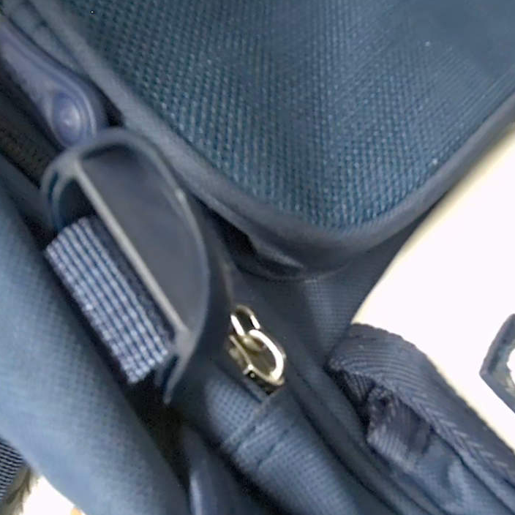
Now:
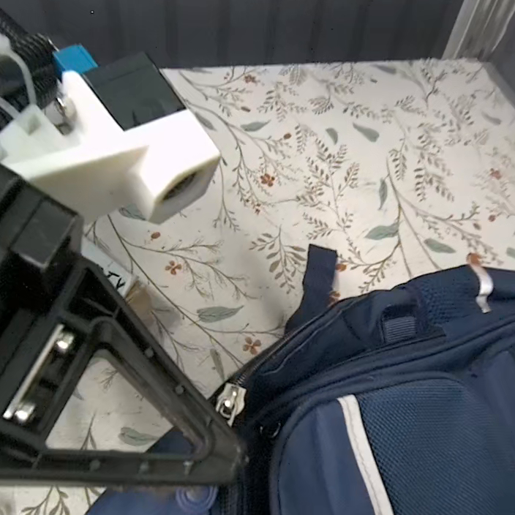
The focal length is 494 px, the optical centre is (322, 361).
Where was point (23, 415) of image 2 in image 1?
moved
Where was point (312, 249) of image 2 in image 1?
out of view
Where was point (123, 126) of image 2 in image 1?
out of view
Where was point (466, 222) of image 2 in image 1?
out of view
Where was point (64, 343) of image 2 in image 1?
moved
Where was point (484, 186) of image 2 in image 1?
out of view
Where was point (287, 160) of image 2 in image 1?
out of view
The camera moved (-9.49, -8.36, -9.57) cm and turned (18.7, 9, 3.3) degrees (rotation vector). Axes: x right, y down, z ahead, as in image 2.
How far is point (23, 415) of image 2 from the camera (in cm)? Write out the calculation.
In image 1: it moved, so can't triangulate
Estimated depth ≈ 13.5 cm
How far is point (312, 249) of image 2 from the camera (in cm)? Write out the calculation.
In image 1: out of view, so can't triangulate
Estimated depth ≈ 41.6 cm
